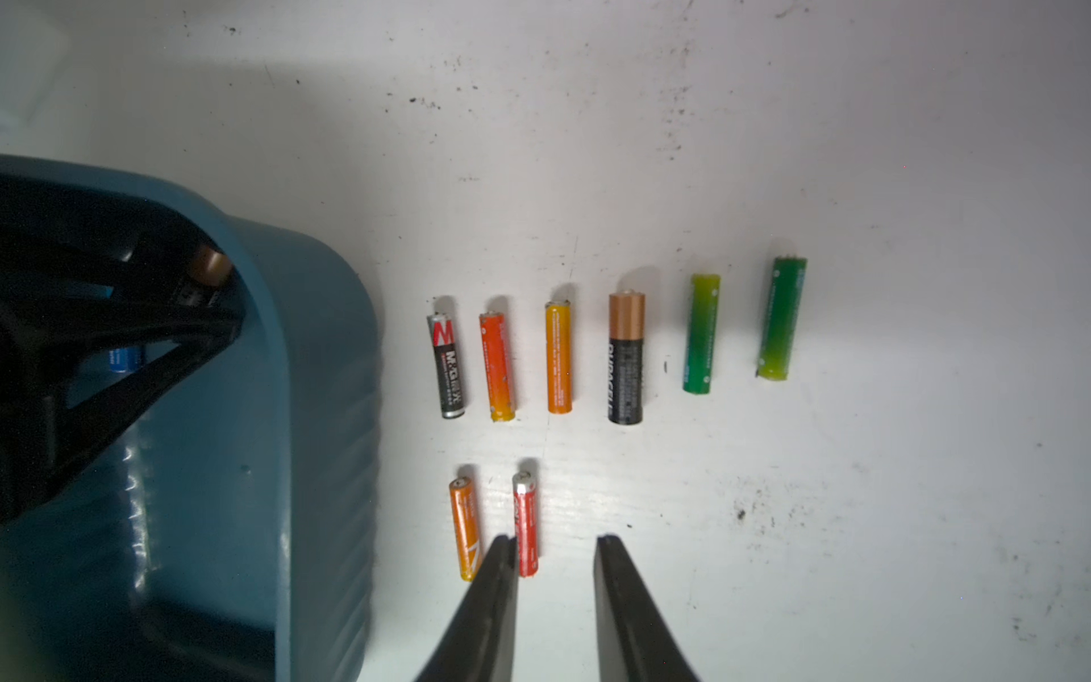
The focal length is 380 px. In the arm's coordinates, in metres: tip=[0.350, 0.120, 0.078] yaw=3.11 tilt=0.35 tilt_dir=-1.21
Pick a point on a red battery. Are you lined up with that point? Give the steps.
Red battery: pixel (524, 522)
Spot straight below the gripper: (569, 439)
Offset right in the picture ≈ -0.018 m
Offset up in the picture ≈ -0.033 m
Picture right, in the arm's axes = (cos(yaw), sin(yaw)) = (cos(3.11), sin(3.11)) = (-1.000, 0.032)
Picture up, in the arm's axes = (-sin(yaw), cos(yaw)) = (-0.032, -1.000)
Move = offset right * picture right + offset up * picture up = -0.018 * (-1.000, 0.032) + (-0.033) * (-0.032, -1.000) = (0.019, 0.032) m
Goal = tip + move = (0.350, 0.120) + (0.019, 0.032) = (0.369, 0.152) m
Distance to move = sqrt(0.019^2 + 0.032^2) = 0.037 m
Lined up (within 0.02 m)? 0.037 >= 0.02, so no
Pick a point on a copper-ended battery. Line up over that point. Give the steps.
Copper-ended battery: pixel (209, 265)
Spot straight below the gripper: (569, 439)
Offset right in the picture ≈ -0.155 m
Offset up in the picture ≈ 0.069 m
Picture right, in the arm's axes = (cos(yaw), sin(yaw)) = (cos(3.11), sin(3.11)) = (-1.000, 0.032)
Picture up, in the arm's axes = (-sin(yaw), cos(yaw)) = (-0.032, -1.000)
Move = offset right * picture right + offset up * picture up = -0.155 * (-1.000, 0.032) + 0.069 * (-0.032, -1.000) = (0.153, -0.074) m
Goal = tip + move = (0.350, 0.120) + (0.153, -0.074) = (0.503, 0.046) m
Distance to move = sqrt(0.153^2 + (-0.074)^2) = 0.170 m
Lined up before the move (within 0.02 m)? 0.170 >= 0.02, so no
